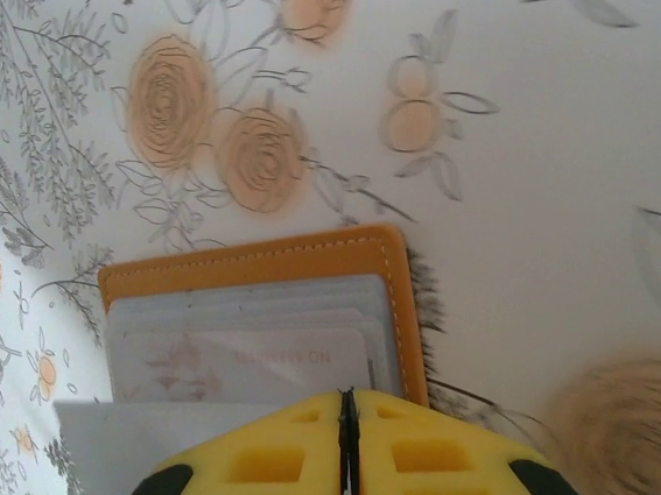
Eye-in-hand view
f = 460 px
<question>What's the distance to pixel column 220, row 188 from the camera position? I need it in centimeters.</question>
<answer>12.7 centimeters</answer>
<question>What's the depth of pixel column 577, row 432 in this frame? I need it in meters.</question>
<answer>0.083 meters</answer>
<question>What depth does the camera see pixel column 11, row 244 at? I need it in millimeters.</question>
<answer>201 millimeters</answer>
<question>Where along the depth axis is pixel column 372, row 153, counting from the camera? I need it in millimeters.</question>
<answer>101 millimeters</answer>
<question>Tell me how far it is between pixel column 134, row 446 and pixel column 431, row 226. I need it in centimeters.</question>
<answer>12.6 centimeters</answer>
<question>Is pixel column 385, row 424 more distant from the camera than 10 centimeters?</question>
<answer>nope</answer>
